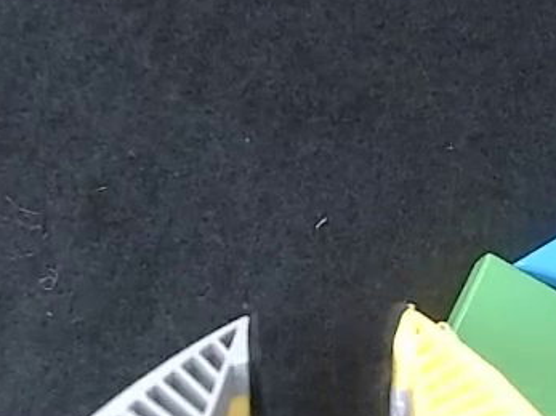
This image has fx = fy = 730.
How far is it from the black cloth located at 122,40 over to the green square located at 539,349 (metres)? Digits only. 0.123
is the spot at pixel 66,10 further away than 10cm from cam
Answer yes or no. Yes.
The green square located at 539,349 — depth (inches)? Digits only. 6.2
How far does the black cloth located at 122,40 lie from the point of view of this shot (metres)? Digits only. 0.184
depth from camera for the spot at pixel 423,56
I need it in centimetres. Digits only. 19.1
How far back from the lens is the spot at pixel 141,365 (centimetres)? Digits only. 15.7
